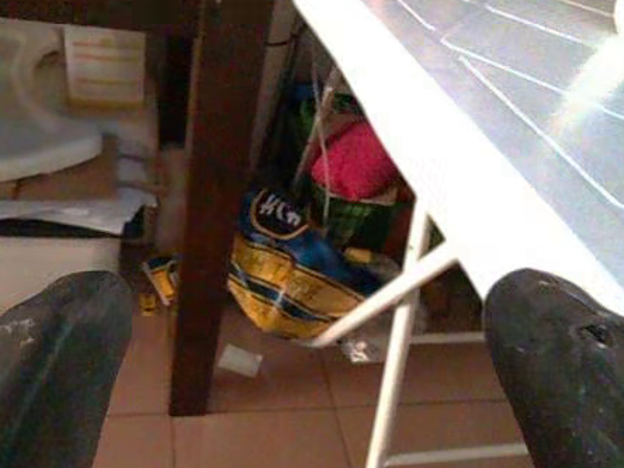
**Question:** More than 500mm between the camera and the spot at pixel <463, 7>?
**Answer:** No.

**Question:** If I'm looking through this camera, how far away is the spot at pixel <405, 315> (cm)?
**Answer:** The depth is 66.9cm.

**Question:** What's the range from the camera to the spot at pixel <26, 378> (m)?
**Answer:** I'd estimate 0.062m.

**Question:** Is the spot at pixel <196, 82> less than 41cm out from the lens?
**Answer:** No.

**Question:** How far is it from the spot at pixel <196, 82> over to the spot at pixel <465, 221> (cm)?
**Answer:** Somewhere around 36.8cm.

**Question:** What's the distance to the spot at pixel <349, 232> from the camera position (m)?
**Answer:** About 0.970m from the camera.

